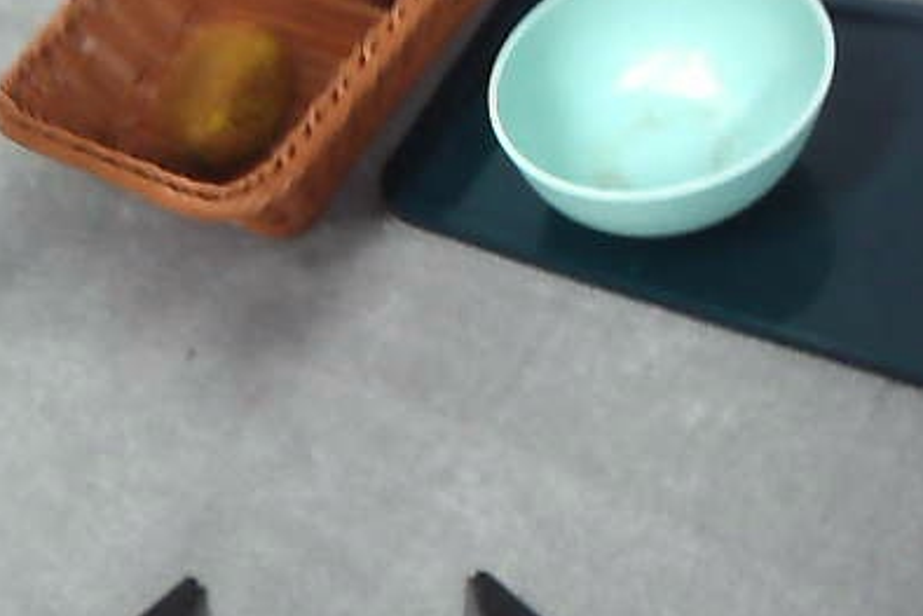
what sideways move puts the gripper in line with the golden fruit at (x=223, y=90) (millimeters)?
Left 49 millimetres.
Measured only along the gripper's pointing direction, how far away from the fingertips is the golden fruit at (x=223, y=90) (millimeters)?
About 390 millimetres.
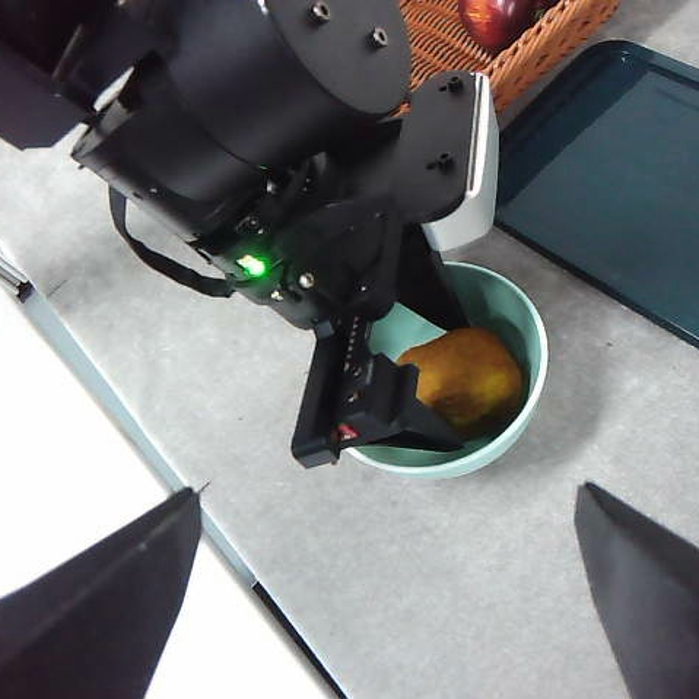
what sideways move puts the gripper in line with the dark tray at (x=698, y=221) (millimeters)?
Right 178 millimetres.
Measured only along the gripper's pointing direction, how far away from the fingertips is the dark tray (millimeters)?
About 278 millimetres.
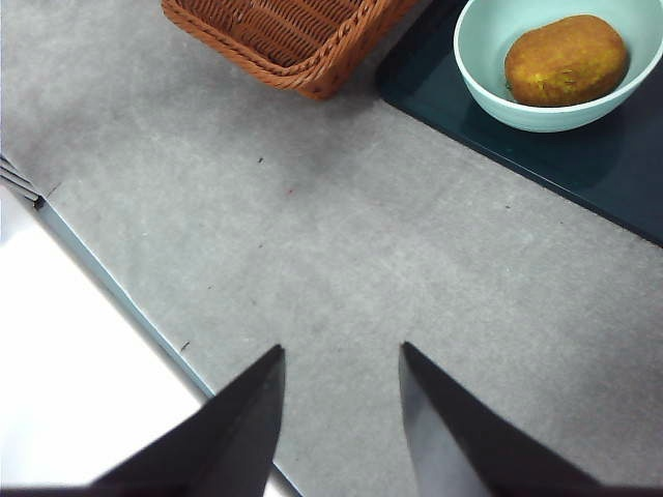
what sideways move puts the gripper in line with the golden fruit at (x=565, y=59) (millimeters)?
Right 136 millimetres.
Measured only along the gripper's pointing direction, how far away from the fingertips is the golden fruit at (x=565, y=59) (millimeters)?
About 203 millimetres.
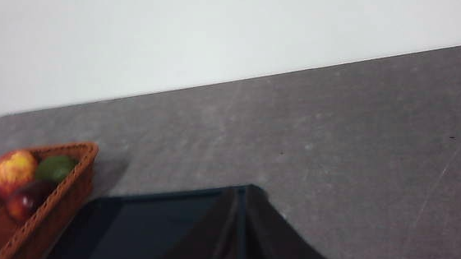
what sideways move puts the gripper in line with the plate at (x=134, y=238) (millimeters)?
Left 129 millimetres.
Measured only along the gripper's pointing direction, how far away from the fingertips is the plate at (x=134, y=238) (millimeters)?
About 265 millimetres.
